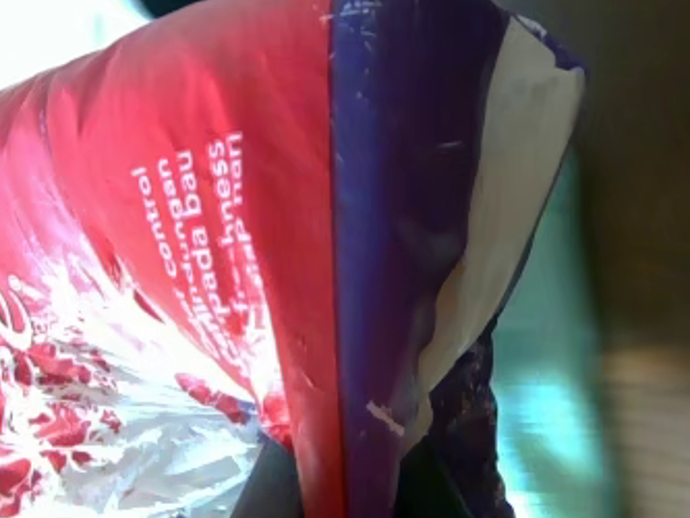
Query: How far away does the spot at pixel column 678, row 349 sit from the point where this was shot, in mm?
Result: 141 mm.
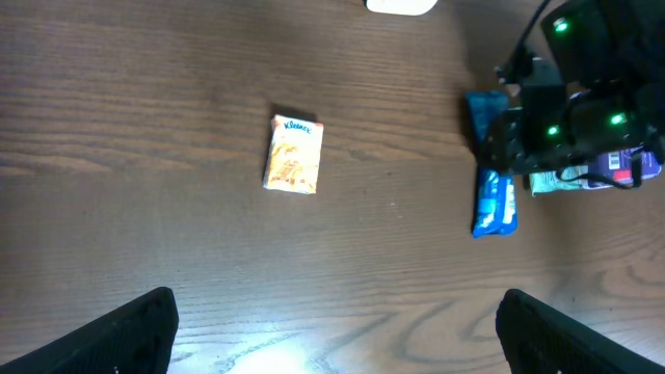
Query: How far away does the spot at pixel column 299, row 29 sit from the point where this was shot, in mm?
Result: 381 mm.
